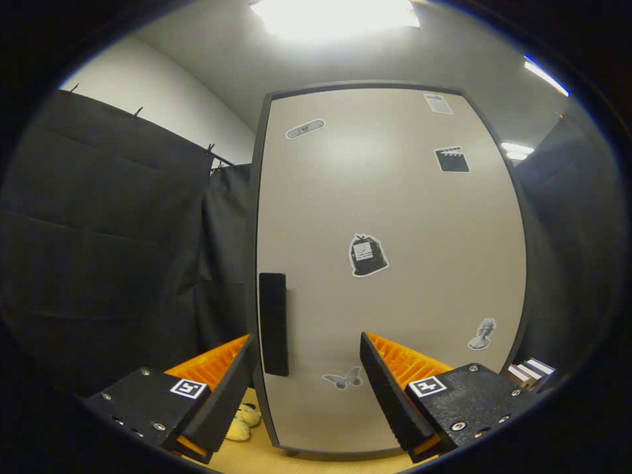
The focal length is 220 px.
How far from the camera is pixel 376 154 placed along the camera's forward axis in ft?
0.870

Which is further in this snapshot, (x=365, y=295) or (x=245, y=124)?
(x=245, y=124)

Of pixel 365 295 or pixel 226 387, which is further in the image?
pixel 365 295

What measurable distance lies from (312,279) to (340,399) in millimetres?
211

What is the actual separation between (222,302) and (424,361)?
0.681 m

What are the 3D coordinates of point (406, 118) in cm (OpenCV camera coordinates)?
(14.8, -21.8, 26.6)

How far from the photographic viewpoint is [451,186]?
232 millimetres

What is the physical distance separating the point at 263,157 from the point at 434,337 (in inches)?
15.05

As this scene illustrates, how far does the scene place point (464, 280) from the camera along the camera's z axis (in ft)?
0.680

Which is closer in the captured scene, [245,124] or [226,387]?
[226,387]

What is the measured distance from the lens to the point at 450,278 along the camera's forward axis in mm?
212

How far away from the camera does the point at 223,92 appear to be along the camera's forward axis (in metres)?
1.569

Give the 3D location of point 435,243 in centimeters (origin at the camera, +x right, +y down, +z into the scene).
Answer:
(14.5, 0.8, 22.6)

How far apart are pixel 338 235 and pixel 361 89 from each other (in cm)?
31.9

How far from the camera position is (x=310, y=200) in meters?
0.273

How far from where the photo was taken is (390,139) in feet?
0.868

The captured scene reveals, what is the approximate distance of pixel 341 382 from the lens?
217mm

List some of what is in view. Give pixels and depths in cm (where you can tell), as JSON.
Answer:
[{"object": "pale cabinet", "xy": [393, 263], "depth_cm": 23.4}, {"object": "small pale soft toy", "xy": [237, 424]}]
